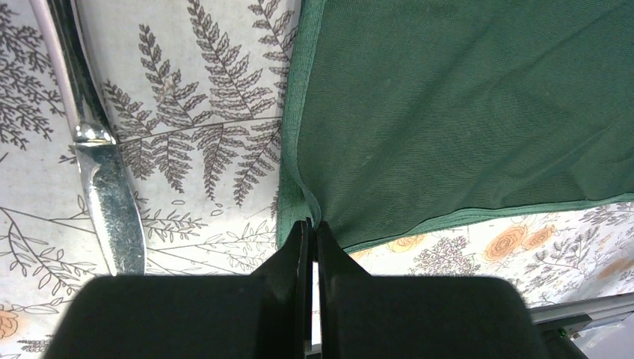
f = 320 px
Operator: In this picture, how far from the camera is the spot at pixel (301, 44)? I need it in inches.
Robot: 4.3 inches
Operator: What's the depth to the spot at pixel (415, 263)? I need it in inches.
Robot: 8.9 inches
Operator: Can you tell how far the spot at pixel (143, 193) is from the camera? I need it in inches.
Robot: 4.9 inches
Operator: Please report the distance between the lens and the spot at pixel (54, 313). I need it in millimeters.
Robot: 145 millimeters
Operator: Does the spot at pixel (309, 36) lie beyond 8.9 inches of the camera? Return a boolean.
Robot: False
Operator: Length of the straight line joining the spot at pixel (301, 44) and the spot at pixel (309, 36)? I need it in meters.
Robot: 0.004 meters
